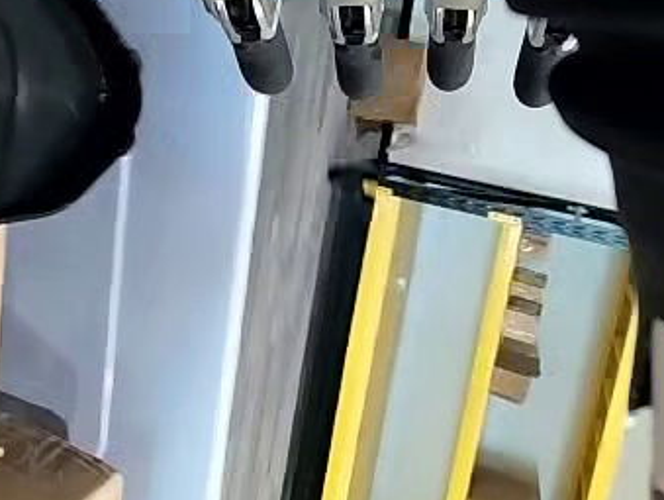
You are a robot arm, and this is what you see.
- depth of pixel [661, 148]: 2.0 in
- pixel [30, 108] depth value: 10.9 in
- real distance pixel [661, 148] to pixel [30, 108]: 11.1 in
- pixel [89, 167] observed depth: 12.4 in
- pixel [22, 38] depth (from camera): 10.5 in
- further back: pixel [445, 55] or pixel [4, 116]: Pixel [4, 116]
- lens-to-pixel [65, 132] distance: 11.8 in
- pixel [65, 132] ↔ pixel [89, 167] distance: 0.9 in
